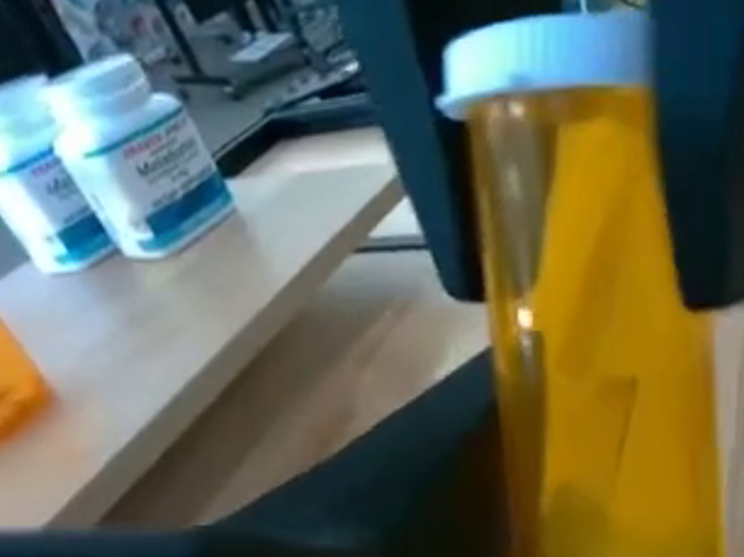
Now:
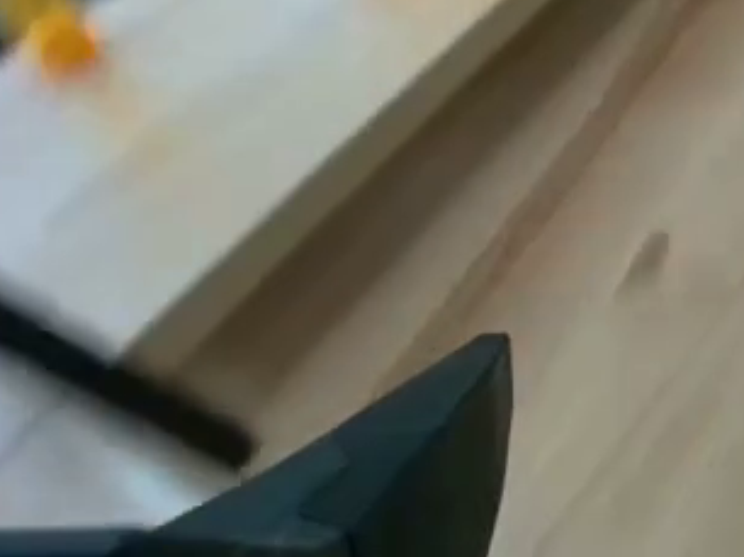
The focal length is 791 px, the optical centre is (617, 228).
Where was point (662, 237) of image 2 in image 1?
out of view
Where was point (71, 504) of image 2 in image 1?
out of view
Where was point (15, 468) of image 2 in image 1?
out of view
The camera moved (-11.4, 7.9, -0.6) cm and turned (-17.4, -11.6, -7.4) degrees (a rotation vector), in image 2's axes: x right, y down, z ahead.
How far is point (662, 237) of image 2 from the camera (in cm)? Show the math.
Same point in image 1: out of view, so can't triangulate
Estimated depth ≈ 27.1 cm
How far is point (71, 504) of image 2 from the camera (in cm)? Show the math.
Same point in image 1: out of view, so can't triangulate
Estimated depth ≈ 23.4 cm
